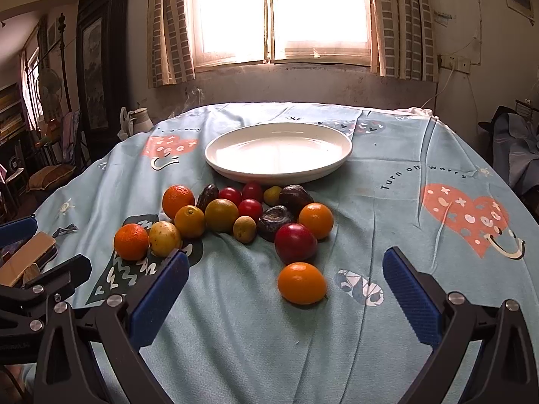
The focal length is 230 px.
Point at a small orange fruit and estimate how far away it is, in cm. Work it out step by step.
Position in the image: (316, 217)
Edges: (303, 207), (330, 230)
Span in pixels = sqrt((330 - 303)**2 + (230 - 207)**2) = 35 px
Physical span ~ 3.7 cm
Distance from the camera = focal length * physical span / span in pixels = 230 * 3.7 / 35 = 24.3 cm
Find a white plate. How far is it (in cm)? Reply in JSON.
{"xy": [282, 154], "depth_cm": 42.7}
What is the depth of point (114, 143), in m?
1.352
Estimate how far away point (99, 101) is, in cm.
124.3
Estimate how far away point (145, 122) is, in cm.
101.2
